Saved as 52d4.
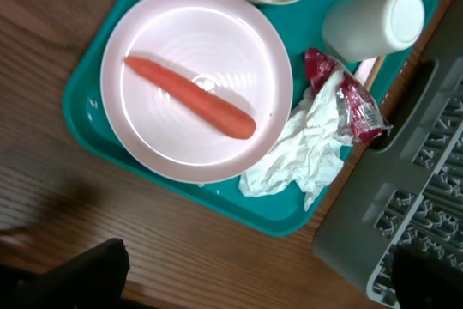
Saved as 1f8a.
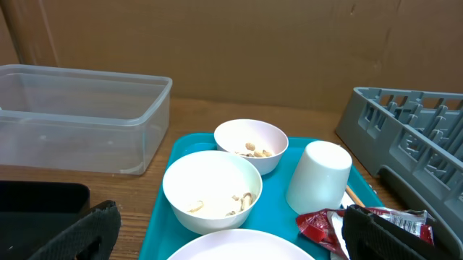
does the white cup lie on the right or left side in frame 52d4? Right.
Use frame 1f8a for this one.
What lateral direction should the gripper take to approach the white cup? Right.
